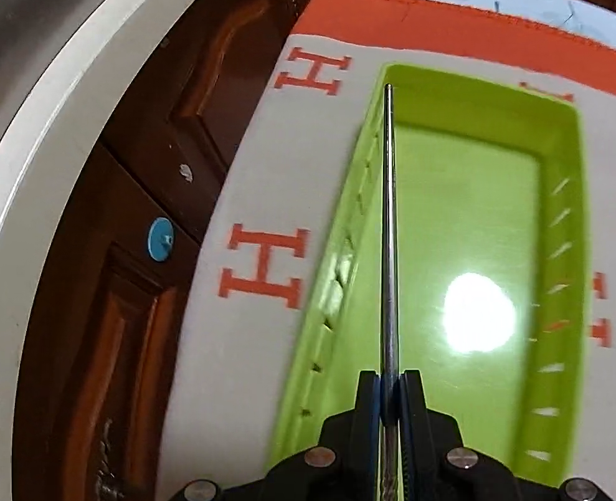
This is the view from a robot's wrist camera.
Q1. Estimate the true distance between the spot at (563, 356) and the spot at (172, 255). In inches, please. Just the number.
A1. 12.3

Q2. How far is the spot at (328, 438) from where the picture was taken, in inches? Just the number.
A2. 3.4

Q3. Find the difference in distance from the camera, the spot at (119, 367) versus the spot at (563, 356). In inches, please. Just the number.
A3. 5.6

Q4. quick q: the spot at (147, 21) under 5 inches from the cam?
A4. Nope.

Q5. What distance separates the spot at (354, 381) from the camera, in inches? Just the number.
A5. 7.0

